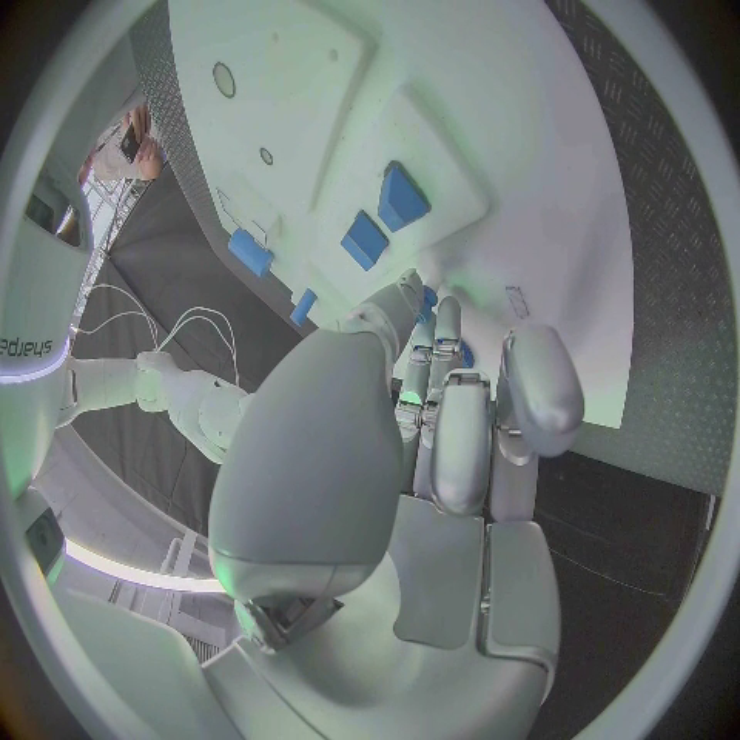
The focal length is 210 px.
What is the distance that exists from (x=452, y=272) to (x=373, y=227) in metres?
0.050

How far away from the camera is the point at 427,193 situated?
7.7 centimetres

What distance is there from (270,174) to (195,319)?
4.063 ft

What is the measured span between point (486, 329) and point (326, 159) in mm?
130

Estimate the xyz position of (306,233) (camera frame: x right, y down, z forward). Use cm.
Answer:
(-6.0, -9.9, 16.5)

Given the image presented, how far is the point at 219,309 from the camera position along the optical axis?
99.1 cm

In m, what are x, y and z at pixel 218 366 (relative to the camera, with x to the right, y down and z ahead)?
(-0.932, -0.026, 1.050)

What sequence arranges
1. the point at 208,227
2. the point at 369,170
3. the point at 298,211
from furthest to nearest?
the point at 208,227
the point at 298,211
the point at 369,170

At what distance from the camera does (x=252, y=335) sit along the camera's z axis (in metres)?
1.087

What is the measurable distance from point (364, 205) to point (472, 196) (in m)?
0.061

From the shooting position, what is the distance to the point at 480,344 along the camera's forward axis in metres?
0.148

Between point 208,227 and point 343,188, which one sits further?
point 208,227

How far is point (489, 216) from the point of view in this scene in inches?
2.91

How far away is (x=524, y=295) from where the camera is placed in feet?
0.300

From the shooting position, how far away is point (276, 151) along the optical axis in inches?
3.63

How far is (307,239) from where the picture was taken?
17.3 cm

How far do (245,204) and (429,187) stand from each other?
0.552 feet

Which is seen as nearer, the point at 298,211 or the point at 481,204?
the point at 481,204

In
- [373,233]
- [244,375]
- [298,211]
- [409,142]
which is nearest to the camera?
[409,142]

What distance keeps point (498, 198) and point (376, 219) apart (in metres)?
0.064

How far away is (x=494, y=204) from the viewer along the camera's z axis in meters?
0.068

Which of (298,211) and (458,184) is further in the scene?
(298,211)

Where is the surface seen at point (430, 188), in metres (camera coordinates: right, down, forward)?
(0.025, -0.063, 0.074)
